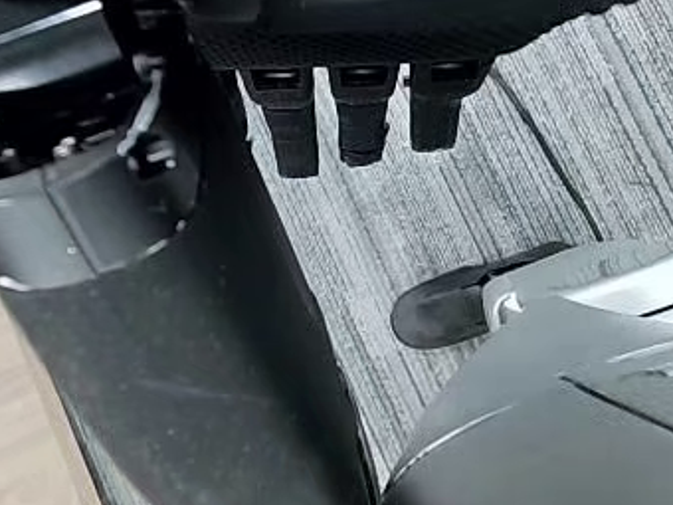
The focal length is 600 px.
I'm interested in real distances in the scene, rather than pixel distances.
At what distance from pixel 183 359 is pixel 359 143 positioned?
0.289ft

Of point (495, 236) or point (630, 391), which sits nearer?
point (630, 391)

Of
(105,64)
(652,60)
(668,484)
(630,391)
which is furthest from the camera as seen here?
(652,60)

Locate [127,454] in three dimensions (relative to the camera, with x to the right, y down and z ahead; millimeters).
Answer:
(-24, 24, 70)

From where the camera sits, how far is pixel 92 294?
0.184 ft

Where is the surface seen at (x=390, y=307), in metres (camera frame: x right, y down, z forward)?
(0.054, 0.055, 0.610)

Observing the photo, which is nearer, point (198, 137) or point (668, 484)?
point (198, 137)

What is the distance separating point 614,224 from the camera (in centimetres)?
56.4

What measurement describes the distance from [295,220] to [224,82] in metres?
0.551

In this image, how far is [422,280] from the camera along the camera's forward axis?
60.2cm

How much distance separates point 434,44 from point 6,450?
0.635m

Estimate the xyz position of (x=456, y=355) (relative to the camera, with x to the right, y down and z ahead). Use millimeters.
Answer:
(117, 100, 600)

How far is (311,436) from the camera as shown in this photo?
3.08 inches

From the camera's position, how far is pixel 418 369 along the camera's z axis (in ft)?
1.995

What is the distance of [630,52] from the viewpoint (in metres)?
0.553

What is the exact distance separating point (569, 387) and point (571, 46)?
0.512m

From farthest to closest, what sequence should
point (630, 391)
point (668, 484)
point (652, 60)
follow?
point (652, 60) > point (630, 391) > point (668, 484)

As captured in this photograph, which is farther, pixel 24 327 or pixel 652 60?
pixel 652 60

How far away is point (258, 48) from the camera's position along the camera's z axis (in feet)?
0.211

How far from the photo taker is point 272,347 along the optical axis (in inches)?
2.71

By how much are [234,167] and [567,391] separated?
0.097m

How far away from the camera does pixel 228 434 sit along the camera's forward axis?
0.070 m

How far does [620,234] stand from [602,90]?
134mm
